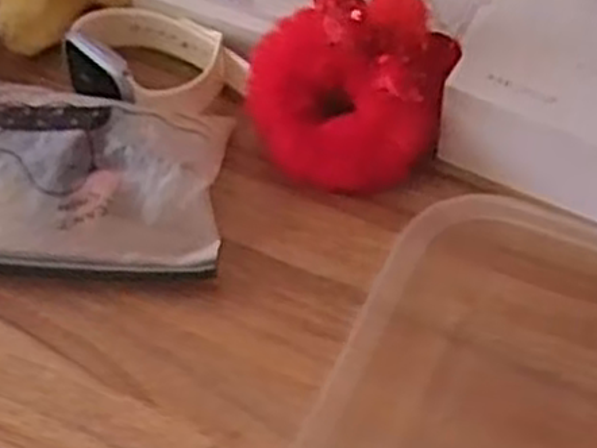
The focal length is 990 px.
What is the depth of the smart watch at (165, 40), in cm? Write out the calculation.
Endpoints: (65, 42), (246, 77)
True span ~ 8.6 cm
Span in pixels = sqrt((246 - 65)**2 + (77 - 42)**2) = 184 px
Depth = focal length * true span / span in pixels = 990 * 8.6 / 184 = 46.3 cm
